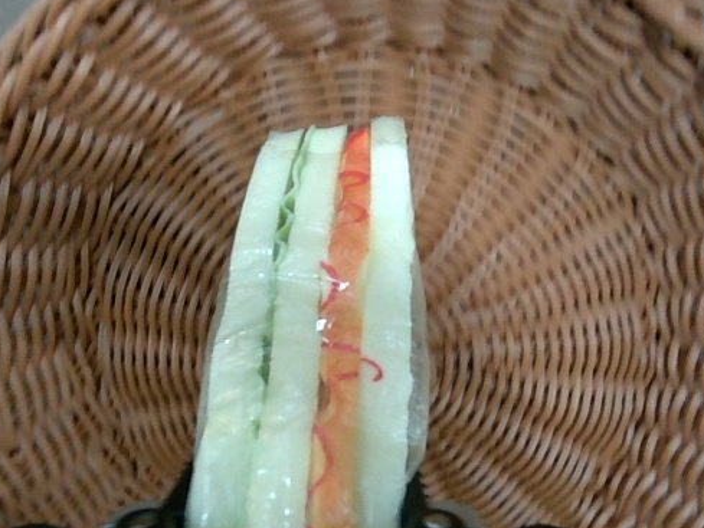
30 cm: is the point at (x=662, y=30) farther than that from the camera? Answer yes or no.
no
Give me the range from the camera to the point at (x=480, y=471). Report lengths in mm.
220 mm
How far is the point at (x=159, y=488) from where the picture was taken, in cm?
22.5 cm
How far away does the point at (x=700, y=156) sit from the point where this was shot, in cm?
17.4 cm
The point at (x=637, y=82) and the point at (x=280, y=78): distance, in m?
0.116 m
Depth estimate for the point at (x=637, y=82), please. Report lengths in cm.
17.3 cm
